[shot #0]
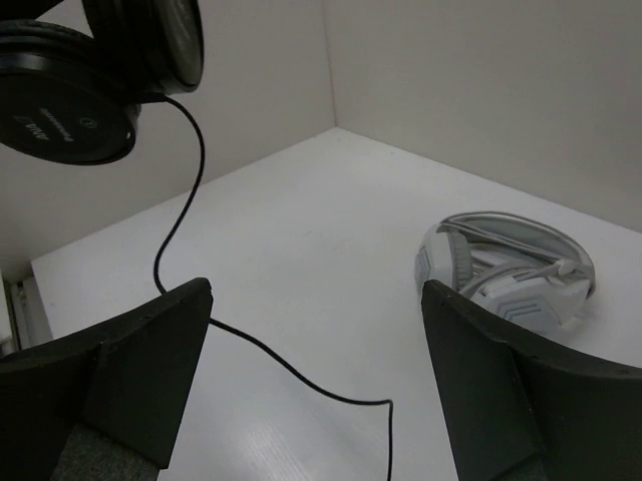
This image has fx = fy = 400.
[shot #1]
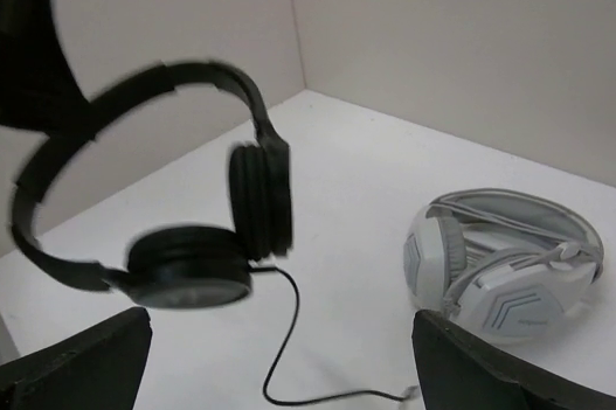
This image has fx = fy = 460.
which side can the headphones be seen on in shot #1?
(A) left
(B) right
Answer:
(A) left
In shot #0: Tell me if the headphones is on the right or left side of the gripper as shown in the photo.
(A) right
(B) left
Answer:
(A) right
